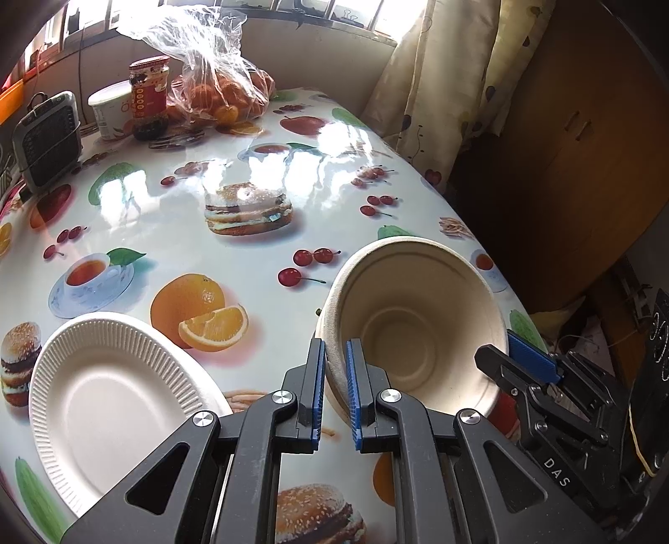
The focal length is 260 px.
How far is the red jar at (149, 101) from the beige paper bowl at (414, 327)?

44.4 centimetres.

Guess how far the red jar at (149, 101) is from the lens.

23.1 centimetres.

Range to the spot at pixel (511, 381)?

11.4 centimetres.

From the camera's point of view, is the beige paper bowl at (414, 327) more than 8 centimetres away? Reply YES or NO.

YES.

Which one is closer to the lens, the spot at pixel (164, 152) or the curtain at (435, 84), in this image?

The spot at pixel (164, 152).

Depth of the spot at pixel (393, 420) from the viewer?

7.2 centimetres.

